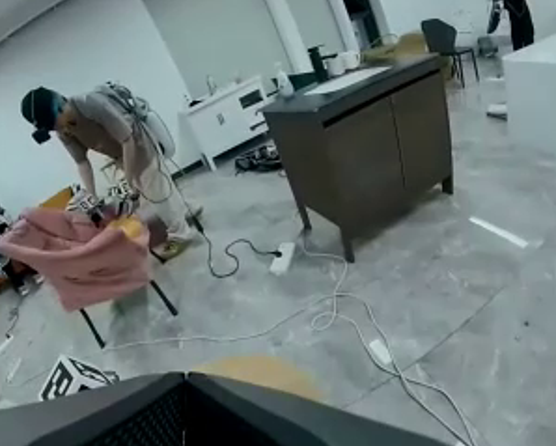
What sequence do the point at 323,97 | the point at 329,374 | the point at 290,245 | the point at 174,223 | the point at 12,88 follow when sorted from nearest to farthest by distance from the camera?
1. the point at 329,374
2. the point at 323,97
3. the point at 290,245
4. the point at 174,223
5. the point at 12,88

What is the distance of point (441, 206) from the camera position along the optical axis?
5.174ft

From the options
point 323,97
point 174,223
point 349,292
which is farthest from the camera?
point 174,223

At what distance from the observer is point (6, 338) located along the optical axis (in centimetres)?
163.2

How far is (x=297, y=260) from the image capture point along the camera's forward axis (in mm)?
1558

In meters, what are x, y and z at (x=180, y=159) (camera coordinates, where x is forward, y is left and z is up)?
(3.603, 1.277, 0.876)

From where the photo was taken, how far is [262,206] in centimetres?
221.4

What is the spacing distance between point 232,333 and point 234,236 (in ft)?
2.768

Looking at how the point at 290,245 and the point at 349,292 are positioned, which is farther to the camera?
the point at 290,245

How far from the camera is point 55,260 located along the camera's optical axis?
3.471ft

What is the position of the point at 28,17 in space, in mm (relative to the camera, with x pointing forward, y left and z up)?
(2069, 2657, 2553)

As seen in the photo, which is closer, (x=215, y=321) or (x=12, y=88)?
(x=215, y=321)

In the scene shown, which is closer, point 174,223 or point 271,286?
point 271,286

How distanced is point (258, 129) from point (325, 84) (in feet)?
7.380

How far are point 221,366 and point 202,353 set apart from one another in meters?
0.692

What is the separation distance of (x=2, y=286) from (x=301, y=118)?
4.392 meters

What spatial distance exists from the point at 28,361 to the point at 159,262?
49.72 inches

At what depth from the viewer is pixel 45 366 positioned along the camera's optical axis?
50.44 inches

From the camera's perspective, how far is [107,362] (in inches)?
49.07

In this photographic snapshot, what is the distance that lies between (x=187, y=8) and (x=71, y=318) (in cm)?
389.2

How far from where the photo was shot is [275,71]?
12.977ft

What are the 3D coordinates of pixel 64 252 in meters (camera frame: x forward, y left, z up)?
(1.088, 1.009, -0.134)

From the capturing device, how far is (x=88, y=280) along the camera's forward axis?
3.885ft
